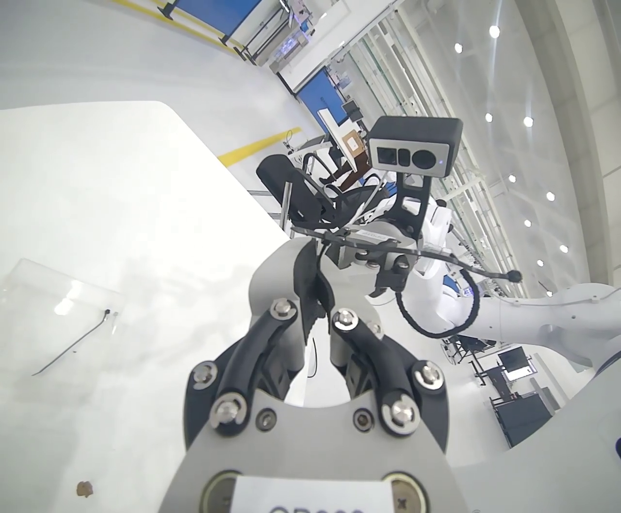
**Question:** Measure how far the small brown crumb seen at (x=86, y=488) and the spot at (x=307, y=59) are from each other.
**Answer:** 6063 mm

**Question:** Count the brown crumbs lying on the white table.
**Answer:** There is one brown crumb on the table.

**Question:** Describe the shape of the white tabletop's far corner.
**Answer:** The far corner of the white tabletop is rounded.

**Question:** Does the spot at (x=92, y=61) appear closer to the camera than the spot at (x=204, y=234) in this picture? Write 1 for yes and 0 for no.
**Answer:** 0

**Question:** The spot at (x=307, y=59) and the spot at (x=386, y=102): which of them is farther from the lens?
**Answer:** the spot at (x=386, y=102)

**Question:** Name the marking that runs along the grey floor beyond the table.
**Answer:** Yellow stripes

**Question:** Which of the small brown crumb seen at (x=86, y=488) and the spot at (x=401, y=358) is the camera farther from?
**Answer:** the small brown crumb seen at (x=86, y=488)

